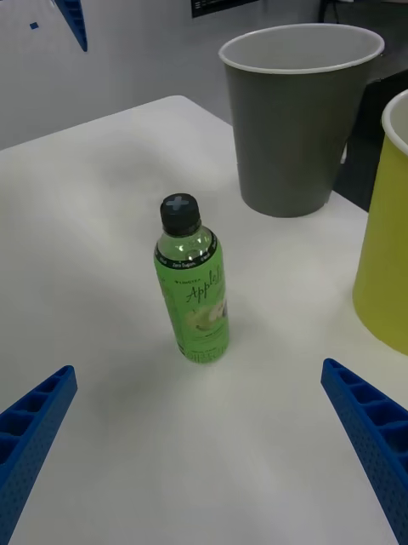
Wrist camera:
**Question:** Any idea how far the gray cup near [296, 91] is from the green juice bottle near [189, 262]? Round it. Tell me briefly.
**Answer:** Straight-line distance, the gray cup near [296, 91] to the green juice bottle near [189, 262]: 0.27 m.

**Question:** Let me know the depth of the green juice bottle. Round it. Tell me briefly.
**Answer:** The green juice bottle sits 0.28 m from the camera.

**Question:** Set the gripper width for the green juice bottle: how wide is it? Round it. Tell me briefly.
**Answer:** The true width of the green juice bottle is 0.06 m.

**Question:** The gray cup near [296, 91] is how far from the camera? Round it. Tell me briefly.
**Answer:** From the lens, the gray cup near [296, 91] is about 0.39 m away.

